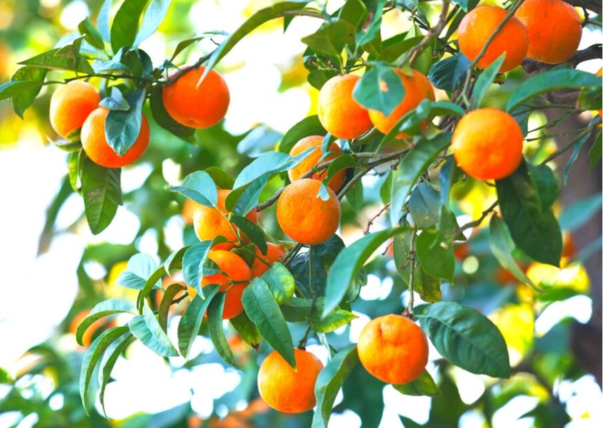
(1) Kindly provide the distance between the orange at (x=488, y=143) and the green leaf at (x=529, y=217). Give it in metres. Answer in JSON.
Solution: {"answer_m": 0.11}
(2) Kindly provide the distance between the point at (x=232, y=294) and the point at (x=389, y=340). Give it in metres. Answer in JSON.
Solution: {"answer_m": 0.21}
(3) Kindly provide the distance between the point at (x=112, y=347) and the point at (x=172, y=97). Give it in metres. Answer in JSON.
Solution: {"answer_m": 0.34}
